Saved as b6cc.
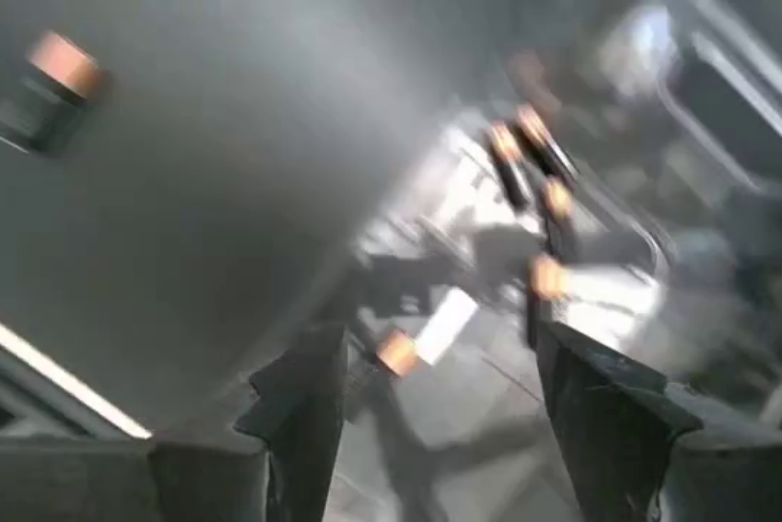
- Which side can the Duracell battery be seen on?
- Left
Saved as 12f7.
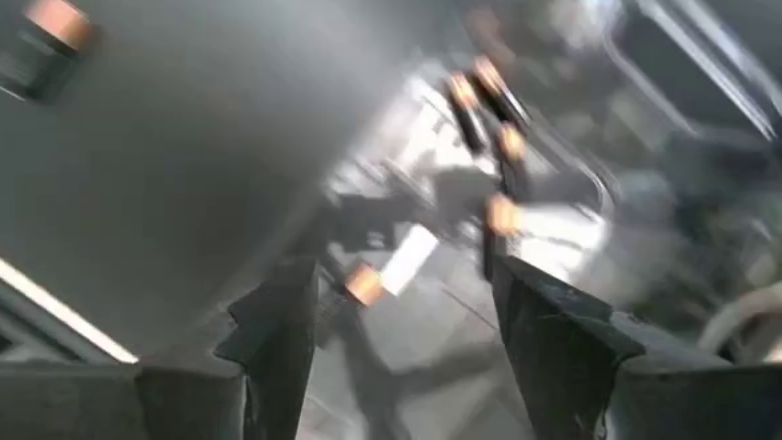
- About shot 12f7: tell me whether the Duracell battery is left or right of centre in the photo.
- Left
